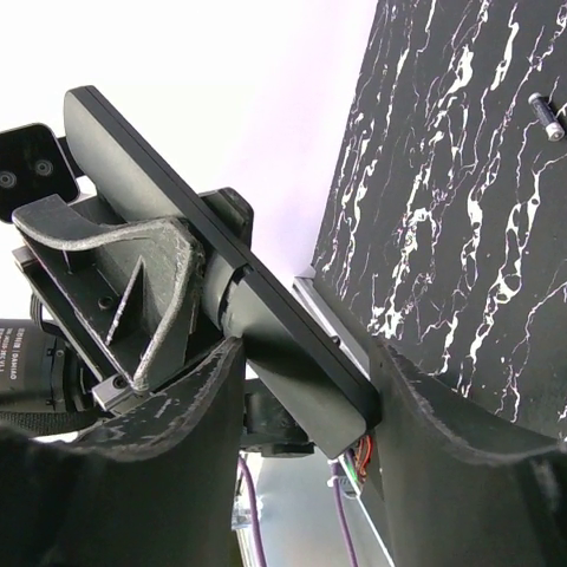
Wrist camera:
The gap between the jaw tips and the battery at pixel <541, 109> is about 0.287 metres.
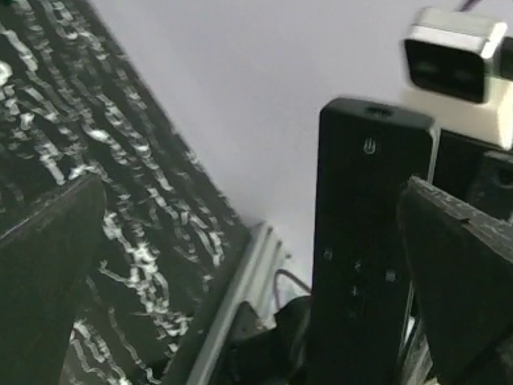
The gap between the jaw tips and the black remote control at pixel <375, 146> is about 0.045 metres.
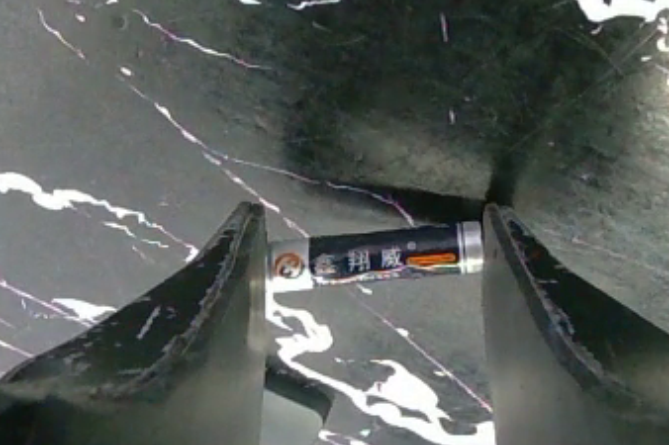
The gap between the jaw tips and the battery is about 0.011 metres.
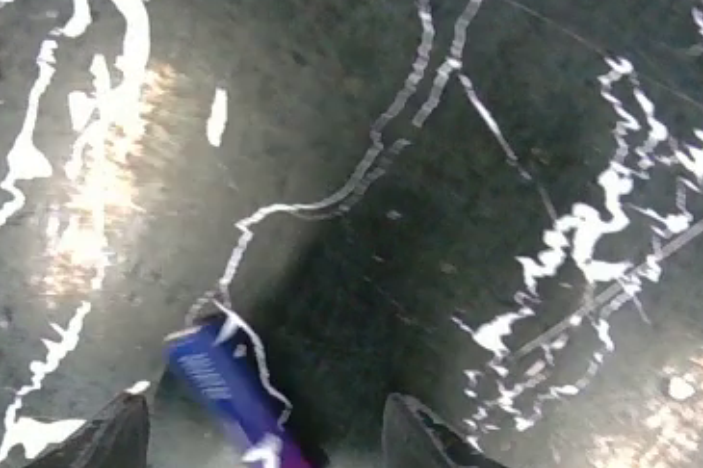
The gap between the jaw tips and the bluish-purple battery at pixel <203, 359> is about 0.018 metres.
